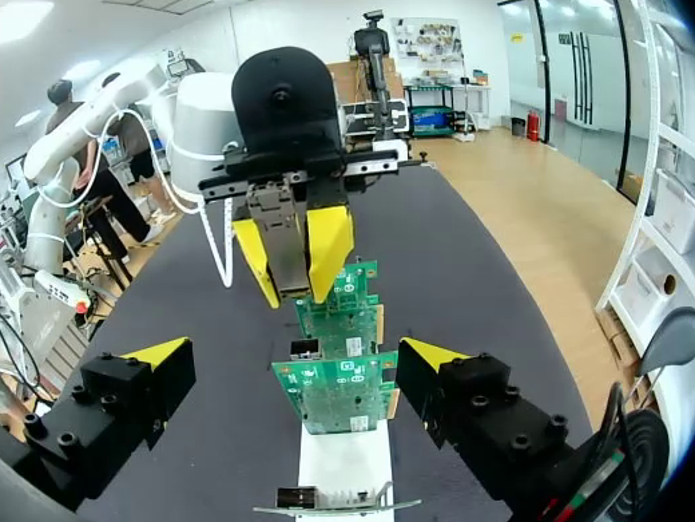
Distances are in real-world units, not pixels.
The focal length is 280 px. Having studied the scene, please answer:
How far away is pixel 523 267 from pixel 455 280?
133.2cm

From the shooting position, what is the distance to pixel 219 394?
26.6cm

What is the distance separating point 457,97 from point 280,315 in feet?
13.72

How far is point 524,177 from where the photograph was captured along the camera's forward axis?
2.25m

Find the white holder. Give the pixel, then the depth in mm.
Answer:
(344,474), 190 mm

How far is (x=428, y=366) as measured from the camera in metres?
0.09

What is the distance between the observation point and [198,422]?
235mm

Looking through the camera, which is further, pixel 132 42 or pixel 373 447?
pixel 132 42

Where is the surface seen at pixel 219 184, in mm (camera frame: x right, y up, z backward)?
(-87, 53, -174)

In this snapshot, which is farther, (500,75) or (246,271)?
(500,75)

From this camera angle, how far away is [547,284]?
125.7 cm

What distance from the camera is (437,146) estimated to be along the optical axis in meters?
3.11

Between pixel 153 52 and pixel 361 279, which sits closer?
pixel 361 279

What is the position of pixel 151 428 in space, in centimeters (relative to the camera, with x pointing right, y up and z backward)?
(-5.6, -5.3, -5.9)

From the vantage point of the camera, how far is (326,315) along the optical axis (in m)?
0.22

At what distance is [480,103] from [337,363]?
176.62 inches

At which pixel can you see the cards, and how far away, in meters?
[336, 388], 0.151 meters

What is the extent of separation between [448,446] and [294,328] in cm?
22.7

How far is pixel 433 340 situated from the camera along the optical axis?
0.30 meters
